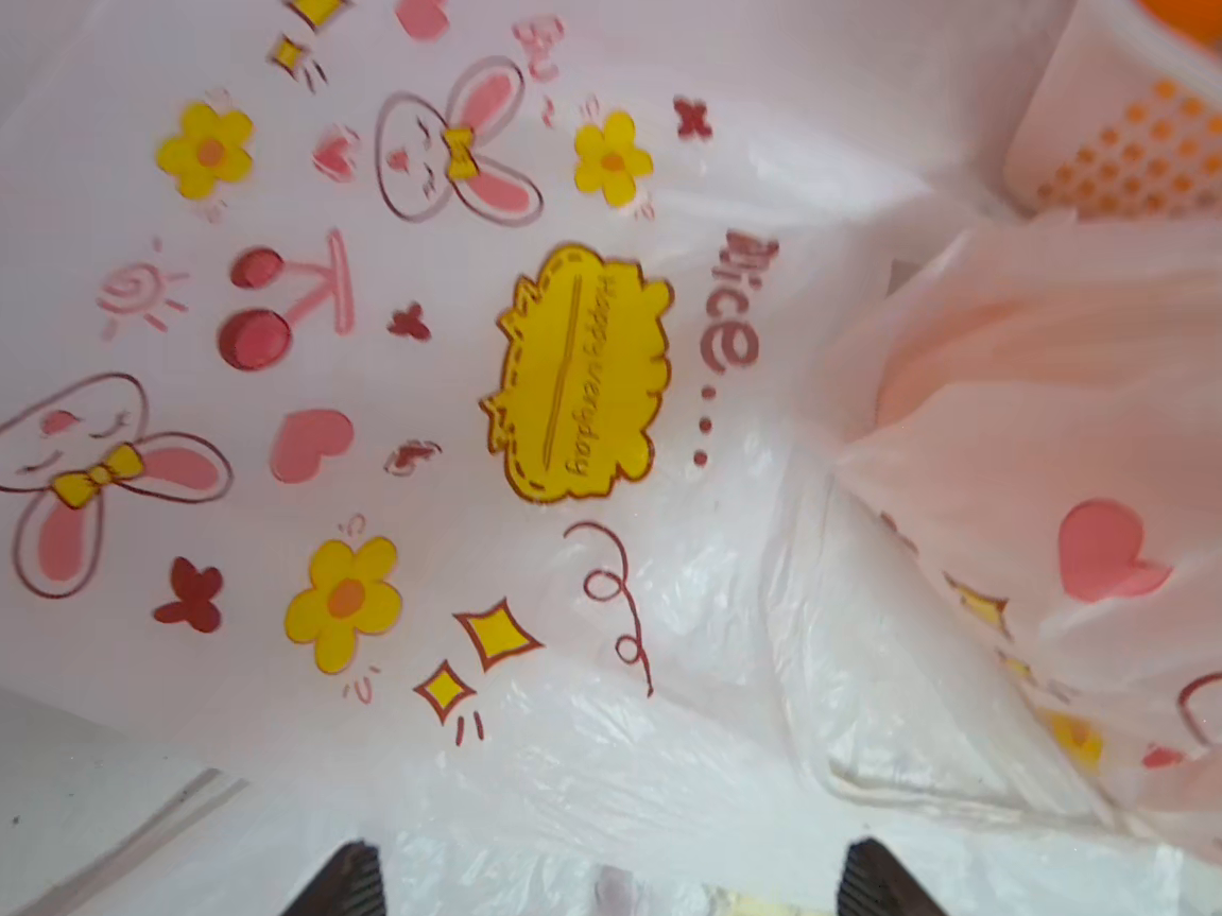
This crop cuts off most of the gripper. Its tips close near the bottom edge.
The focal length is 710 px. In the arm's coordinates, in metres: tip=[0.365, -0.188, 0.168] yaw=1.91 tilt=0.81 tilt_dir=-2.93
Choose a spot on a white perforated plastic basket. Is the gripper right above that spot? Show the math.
White perforated plastic basket: at (1159, 132)
Spot straight below the gripper: (547, 809)
Gap right in the image: about 0.211 m
Gap up in the image: about 0.212 m
Image right, in the arm's axes = (cos(yaw), sin(yaw)) = (cos(1.91), sin(1.91)) = (-0.333, 0.943)
Image up, in the arm's axes = (-sin(yaw), cos(yaw)) = (-0.943, -0.333)
Move = gap right * image right + gap up * image up = 0.211 * (-0.333, 0.943) + 0.212 * (-0.943, -0.333) = (-0.270, 0.128) m
Target = tip + move = (0.365, -0.188) + (-0.270, 0.128) = (0.095, -0.060) m
Distance to move = sqrt((-0.270)^2 + 0.128^2) = 0.299 m
Lined up (within 0.02 m)? 0.299 >= 0.02, so no
